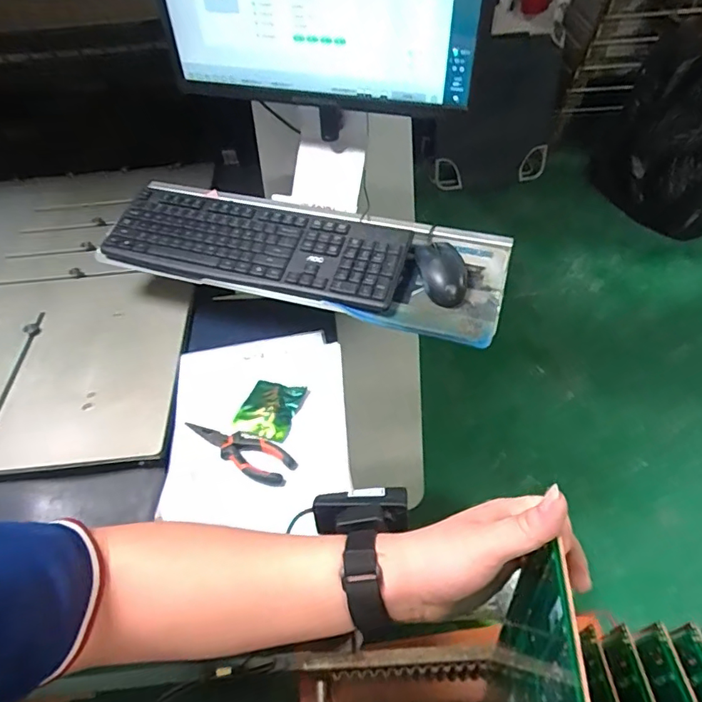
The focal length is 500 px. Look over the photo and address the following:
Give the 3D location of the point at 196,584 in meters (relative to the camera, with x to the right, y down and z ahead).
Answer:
(-0.100, 0.152, 0.326)

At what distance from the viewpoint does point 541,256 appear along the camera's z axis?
6.962ft

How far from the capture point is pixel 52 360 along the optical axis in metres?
0.759

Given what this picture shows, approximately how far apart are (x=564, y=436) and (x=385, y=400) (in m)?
0.819

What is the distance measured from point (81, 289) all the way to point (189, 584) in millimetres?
702

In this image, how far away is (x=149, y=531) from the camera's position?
1.160 ft

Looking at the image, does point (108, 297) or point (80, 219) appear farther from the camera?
point (80, 219)

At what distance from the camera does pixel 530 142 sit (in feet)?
8.054

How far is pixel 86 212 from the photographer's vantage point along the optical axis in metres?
1.033

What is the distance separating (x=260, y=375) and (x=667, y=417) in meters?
1.494

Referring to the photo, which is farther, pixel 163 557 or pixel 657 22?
pixel 657 22

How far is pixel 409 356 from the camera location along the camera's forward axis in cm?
102.1

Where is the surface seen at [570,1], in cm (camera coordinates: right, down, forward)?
(100.1, -159.5, 228.5)

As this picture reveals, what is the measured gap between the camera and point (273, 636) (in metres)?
0.331

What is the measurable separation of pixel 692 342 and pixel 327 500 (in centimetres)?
190.9

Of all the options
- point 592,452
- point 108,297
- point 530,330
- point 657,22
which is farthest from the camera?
point 657,22

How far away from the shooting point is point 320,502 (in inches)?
14.83

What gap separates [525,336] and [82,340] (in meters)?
1.482

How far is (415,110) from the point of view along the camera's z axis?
0.672 meters

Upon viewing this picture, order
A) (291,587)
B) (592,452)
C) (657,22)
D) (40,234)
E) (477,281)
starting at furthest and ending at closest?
(657,22) > (592,452) > (40,234) > (477,281) > (291,587)

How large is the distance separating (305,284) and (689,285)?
6.419 feet

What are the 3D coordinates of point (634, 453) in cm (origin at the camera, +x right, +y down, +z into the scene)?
(88.8, 32.0, 156.7)

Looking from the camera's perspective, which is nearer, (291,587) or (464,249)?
(291,587)
